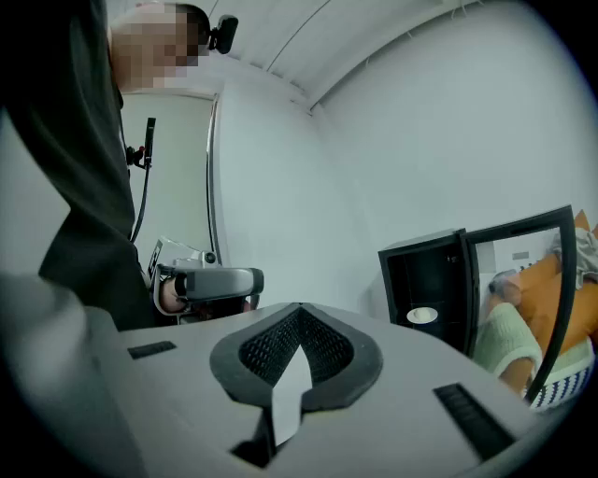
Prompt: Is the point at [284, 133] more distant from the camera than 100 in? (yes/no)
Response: No.

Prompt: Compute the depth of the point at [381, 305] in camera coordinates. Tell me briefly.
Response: Depth: 39.3 in.

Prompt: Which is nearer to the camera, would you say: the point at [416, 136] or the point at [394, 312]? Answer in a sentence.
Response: The point at [394, 312] is closest.

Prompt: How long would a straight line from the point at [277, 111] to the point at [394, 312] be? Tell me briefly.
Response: Roughly 70.5 in in a straight line.

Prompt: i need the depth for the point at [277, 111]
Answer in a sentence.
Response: I'd say 43.2 in.

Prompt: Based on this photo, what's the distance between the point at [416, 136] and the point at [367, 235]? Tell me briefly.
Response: 34.8 in or so.

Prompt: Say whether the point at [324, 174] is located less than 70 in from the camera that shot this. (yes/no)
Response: Yes.

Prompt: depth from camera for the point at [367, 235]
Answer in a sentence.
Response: It's about 43.2 in away.

